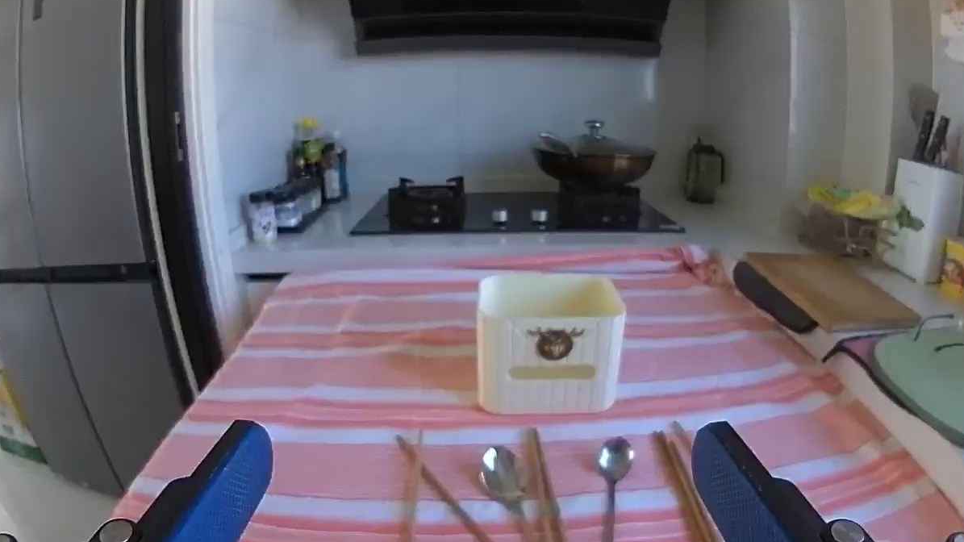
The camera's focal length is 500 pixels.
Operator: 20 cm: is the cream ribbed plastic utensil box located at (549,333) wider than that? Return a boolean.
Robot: false
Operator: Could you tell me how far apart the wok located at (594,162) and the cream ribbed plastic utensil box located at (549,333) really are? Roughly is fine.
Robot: 68 cm
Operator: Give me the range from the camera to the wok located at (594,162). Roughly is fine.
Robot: 108 cm
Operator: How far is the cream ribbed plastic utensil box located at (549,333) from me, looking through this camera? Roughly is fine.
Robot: 51 cm
